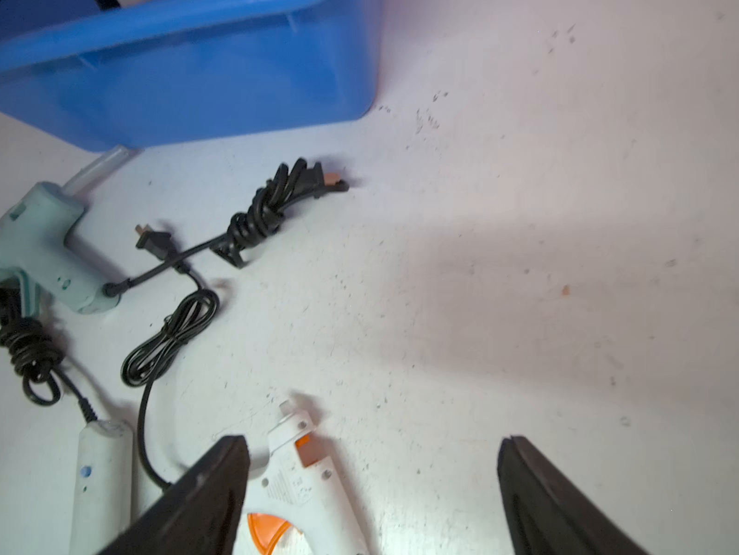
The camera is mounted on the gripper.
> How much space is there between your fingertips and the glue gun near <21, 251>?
About 402 millimetres
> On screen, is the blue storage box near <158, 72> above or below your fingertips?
Above
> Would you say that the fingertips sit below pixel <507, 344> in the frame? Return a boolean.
True
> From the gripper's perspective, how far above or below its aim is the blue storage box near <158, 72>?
111 millimetres up
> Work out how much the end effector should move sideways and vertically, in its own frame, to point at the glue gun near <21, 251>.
342 millimetres left, then 24 millimetres down
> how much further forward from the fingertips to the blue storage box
About 200 millimetres
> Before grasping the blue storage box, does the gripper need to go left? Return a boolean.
True
